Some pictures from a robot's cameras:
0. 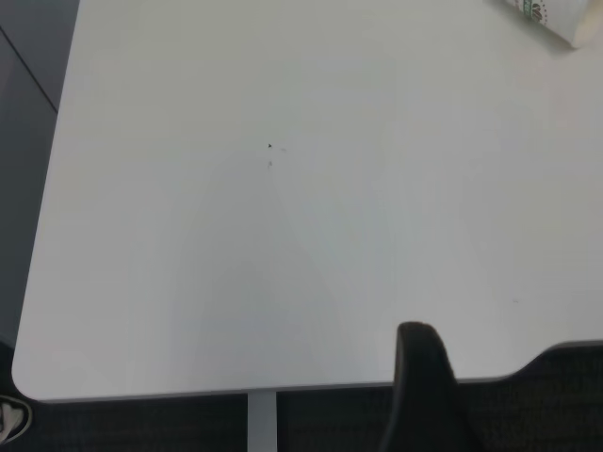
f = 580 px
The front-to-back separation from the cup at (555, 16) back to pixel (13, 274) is 43cm.
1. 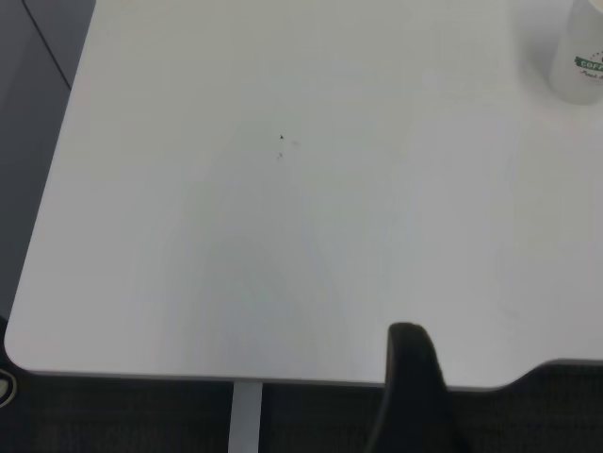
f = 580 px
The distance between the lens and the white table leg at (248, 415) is 129cm.
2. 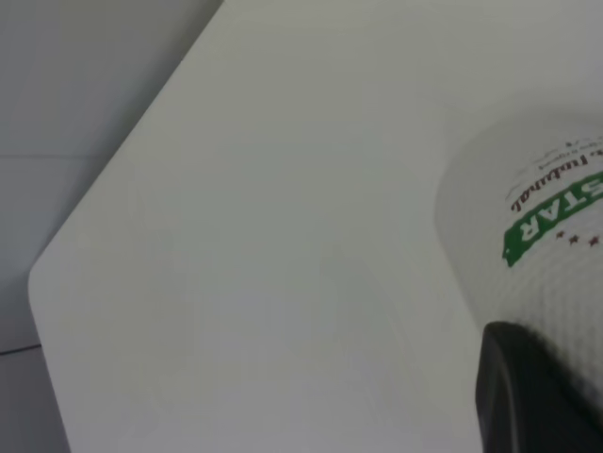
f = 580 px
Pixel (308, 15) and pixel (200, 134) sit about 12cm from each other.
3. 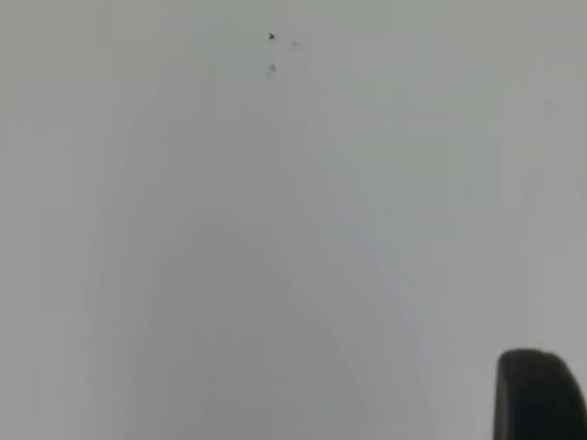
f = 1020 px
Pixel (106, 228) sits 55cm from the camera.
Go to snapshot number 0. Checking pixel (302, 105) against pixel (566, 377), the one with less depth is pixel (302, 105).
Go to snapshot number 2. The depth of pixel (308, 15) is 33cm.
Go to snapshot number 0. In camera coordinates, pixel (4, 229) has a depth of 101cm.
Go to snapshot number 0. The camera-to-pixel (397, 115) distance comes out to 60cm.
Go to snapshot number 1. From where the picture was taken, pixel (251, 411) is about 130cm away.
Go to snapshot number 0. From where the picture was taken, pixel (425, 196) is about 56cm away.
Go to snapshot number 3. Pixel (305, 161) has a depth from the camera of 55cm.
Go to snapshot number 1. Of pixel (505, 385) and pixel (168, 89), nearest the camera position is pixel (505, 385).
